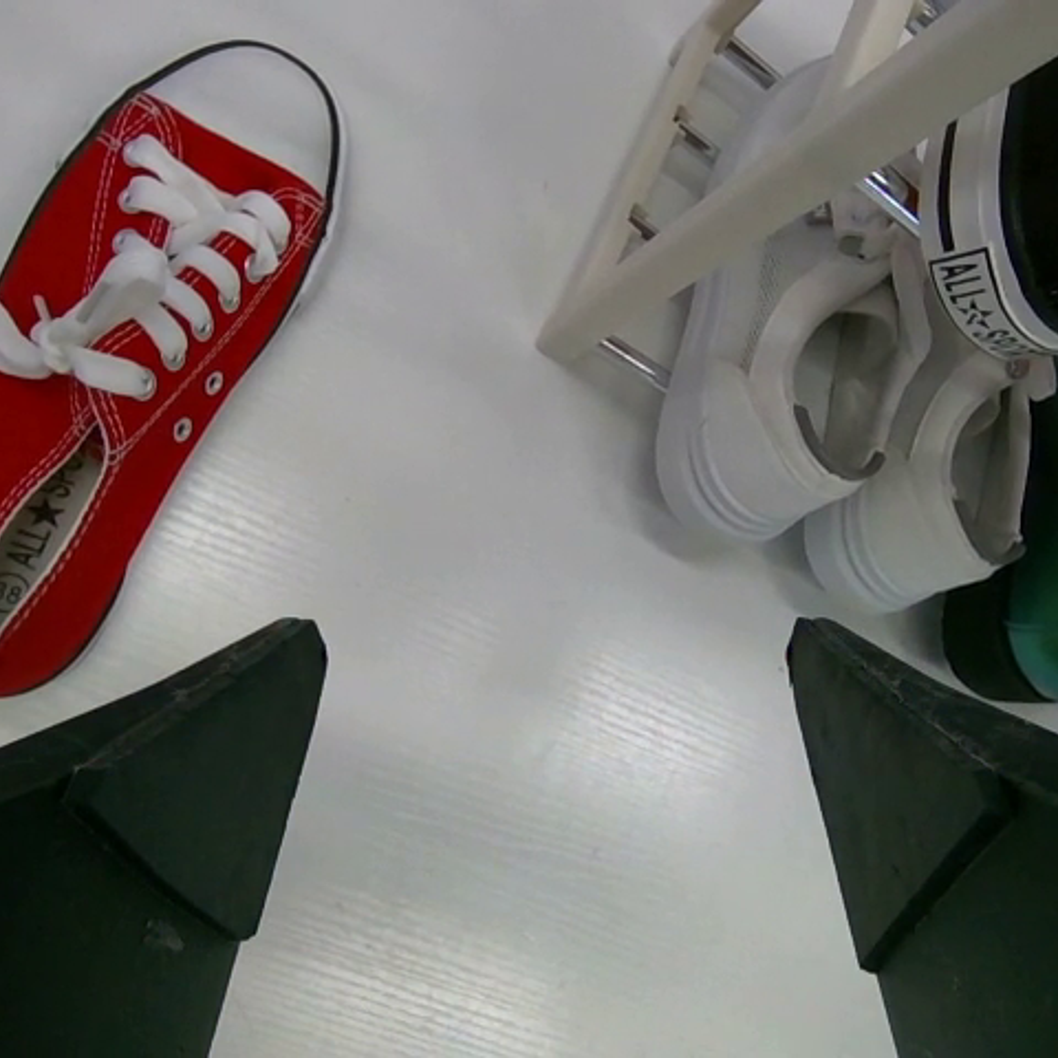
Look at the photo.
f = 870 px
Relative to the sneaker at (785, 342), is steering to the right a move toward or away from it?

Toward

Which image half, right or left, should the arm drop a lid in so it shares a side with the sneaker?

Right

